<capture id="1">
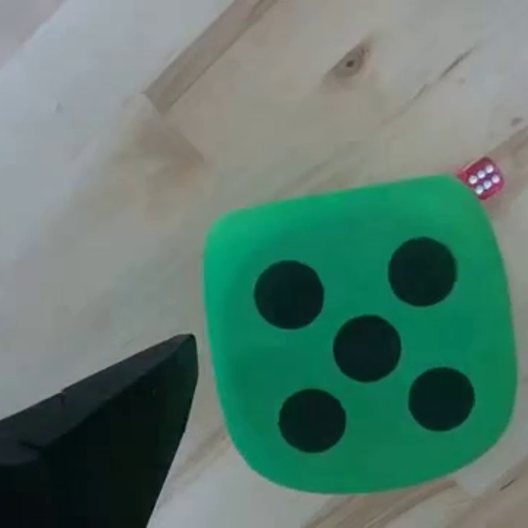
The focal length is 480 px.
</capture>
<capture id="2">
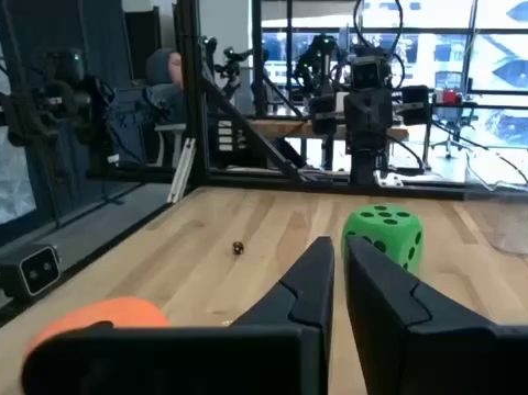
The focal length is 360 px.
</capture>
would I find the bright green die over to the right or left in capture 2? Right
